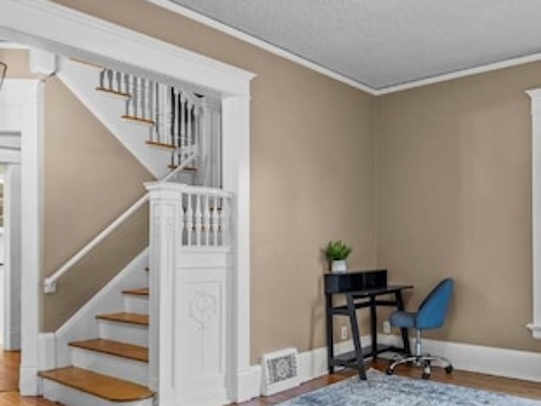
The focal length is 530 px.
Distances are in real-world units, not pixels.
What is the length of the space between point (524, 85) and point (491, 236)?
131 cm

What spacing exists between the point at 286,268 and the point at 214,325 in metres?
0.84

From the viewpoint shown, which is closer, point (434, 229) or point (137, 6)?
point (137, 6)

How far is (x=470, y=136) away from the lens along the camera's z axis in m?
4.60

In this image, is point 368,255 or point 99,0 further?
point 368,255

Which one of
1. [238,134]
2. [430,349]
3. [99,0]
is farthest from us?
[430,349]

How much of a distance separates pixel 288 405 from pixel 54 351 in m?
1.99

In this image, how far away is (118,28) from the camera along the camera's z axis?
3.36 metres

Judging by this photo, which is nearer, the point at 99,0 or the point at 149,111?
the point at 99,0

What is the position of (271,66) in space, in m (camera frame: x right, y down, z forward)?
(0.03, -1.08, 4.38)

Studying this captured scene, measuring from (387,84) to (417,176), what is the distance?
3.14ft

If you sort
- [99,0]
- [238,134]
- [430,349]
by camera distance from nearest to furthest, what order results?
1. [99,0]
2. [238,134]
3. [430,349]

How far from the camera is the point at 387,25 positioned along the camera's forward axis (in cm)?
384

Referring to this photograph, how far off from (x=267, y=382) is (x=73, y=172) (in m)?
2.38

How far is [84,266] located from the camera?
15.6ft

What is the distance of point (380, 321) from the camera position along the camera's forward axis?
522 centimetres

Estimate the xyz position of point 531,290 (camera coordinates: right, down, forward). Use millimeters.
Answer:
(2167, 725, 4108)

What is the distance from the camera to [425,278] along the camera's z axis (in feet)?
16.0

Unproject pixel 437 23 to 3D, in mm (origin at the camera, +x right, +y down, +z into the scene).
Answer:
(1208, -1279, 3746)

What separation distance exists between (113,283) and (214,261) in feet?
4.37

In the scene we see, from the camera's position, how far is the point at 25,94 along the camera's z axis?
15.2 feet

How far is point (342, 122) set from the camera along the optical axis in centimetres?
502

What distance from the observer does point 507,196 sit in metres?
4.33
